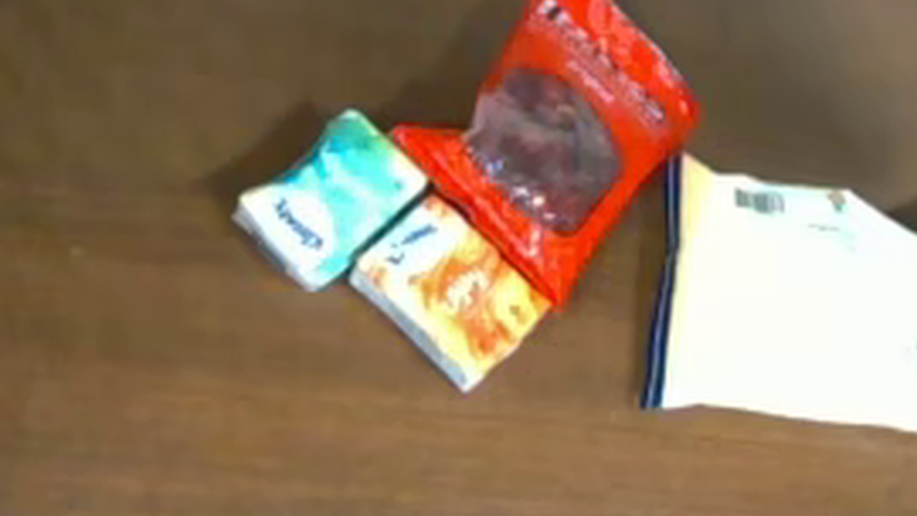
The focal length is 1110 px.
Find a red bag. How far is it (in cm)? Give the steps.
Pixel: (582, 110)
Edges: (493, 64), (631, 200)
Size in pixels = √((631 - 493)² + (200 - 64)²) = 194 px
Physical size ≈ 9.5 cm
Distance from the camera = focal length × physical size / size in pixels = 1110 × 9.5 / 194 = 54.4 cm
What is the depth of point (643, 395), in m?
0.514
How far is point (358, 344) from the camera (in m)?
0.490
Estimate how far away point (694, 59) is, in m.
0.627
